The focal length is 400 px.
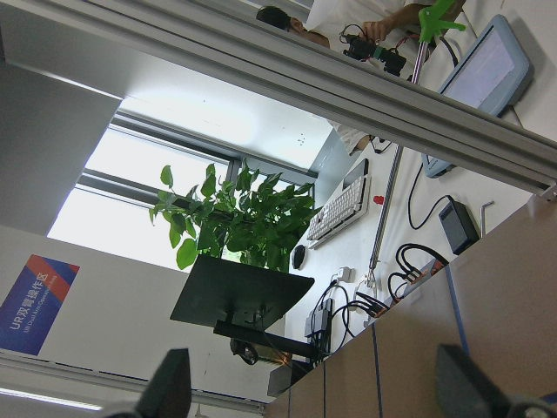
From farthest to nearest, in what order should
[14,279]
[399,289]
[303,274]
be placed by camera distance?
[14,279], [303,274], [399,289]

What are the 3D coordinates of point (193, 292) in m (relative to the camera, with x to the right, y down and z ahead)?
(-0.245, 0.235, 1.144)

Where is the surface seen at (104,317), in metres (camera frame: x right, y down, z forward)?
(-1.078, 0.663, 2.473)

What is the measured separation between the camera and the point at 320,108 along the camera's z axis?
1.403 feet

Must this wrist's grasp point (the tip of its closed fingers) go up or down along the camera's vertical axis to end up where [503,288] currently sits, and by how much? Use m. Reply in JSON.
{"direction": "down", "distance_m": 0.050}

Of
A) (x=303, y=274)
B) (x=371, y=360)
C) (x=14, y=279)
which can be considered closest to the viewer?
(x=371, y=360)

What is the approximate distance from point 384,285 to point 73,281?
87.33 inches

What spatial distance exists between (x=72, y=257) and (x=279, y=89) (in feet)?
8.658

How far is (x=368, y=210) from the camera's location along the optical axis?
1197 millimetres

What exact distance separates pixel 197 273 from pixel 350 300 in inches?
17.07

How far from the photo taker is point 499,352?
1.715ft

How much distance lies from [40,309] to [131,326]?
0.529 metres

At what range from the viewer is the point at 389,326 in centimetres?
78.2

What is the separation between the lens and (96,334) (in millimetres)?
2400

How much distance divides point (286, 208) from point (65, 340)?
171.2 cm

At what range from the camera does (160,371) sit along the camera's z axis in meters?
0.126

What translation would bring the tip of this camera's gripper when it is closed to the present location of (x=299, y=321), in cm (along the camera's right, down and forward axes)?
(5.9, 35.2, 131.1)

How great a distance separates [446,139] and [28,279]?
2.692m

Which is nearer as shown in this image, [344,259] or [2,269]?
[344,259]

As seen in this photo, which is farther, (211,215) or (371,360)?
(211,215)

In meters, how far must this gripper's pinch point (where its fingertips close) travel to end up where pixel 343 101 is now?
0.314

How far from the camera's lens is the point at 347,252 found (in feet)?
4.110

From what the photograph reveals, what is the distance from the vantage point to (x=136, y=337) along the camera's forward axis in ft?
8.100

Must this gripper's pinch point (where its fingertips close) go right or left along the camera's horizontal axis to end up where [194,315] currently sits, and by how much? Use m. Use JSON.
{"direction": "left", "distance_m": 0.286}

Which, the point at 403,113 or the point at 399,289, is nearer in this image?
the point at 403,113

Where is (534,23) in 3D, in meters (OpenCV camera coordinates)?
(0.472, -0.344, 0.746)

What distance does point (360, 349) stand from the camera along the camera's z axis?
0.864m
